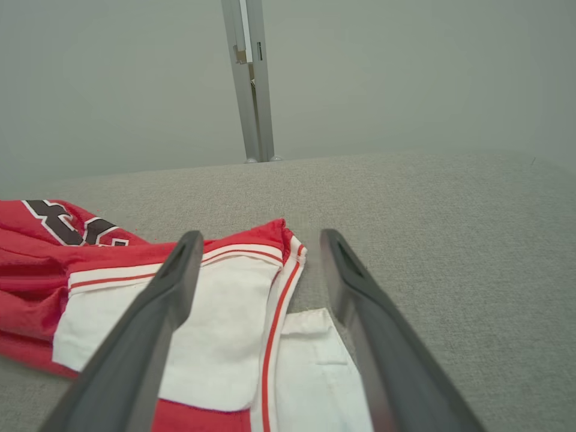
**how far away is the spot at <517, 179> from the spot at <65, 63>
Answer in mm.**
Roughly 863 millimeters.

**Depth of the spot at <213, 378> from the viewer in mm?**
Roughly 191 millimeters.

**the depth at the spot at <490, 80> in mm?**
Roughly 661 millimeters.

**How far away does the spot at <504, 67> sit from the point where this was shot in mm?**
Roughly 647 millimeters.

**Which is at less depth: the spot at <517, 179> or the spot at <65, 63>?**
The spot at <517, 179>.

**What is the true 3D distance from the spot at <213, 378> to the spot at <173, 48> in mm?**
Roughly 655 millimeters.

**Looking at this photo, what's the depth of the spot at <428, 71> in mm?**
Roughly 649 millimeters.

